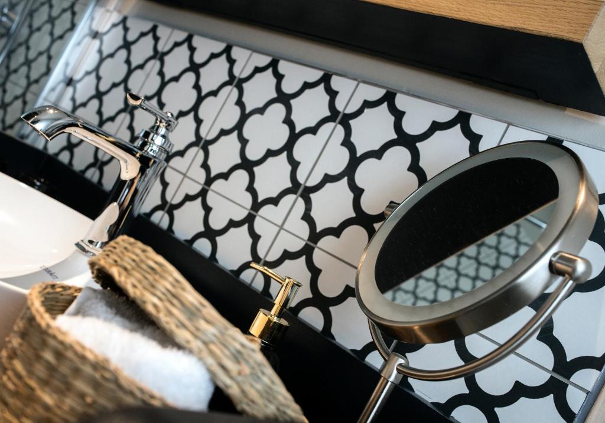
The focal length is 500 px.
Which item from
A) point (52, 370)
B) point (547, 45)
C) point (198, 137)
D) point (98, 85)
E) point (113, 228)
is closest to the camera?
point (52, 370)

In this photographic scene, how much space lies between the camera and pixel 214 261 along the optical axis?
2.90 feet

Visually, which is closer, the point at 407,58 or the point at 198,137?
the point at 407,58

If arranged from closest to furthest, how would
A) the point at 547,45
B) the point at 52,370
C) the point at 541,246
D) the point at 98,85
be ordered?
the point at 52,370
the point at 541,246
the point at 547,45
the point at 98,85

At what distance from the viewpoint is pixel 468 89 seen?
73 cm

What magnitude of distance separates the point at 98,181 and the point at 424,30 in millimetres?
778

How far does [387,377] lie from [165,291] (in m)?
0.26

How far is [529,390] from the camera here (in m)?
0.57

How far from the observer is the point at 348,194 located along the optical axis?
783mm

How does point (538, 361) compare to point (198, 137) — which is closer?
point (538, 361)

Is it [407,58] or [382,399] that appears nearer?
[382,399]

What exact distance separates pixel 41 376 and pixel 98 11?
1200 millimetres

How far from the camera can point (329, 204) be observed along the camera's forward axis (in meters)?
0.79

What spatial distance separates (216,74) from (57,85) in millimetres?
507

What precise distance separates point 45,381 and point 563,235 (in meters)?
0.39

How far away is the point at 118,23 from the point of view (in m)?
1.24

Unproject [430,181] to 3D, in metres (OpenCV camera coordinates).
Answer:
(0.16, -0.04, 0.63)

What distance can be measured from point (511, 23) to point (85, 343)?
1.58 feet

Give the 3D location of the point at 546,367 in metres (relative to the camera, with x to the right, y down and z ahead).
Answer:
(0.28, 0.18, 0.57)

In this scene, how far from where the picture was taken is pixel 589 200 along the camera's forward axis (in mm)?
434

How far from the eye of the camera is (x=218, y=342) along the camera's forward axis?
31 cm

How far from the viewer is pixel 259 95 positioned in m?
0.95

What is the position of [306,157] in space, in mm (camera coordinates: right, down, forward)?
(7, -91, 846)
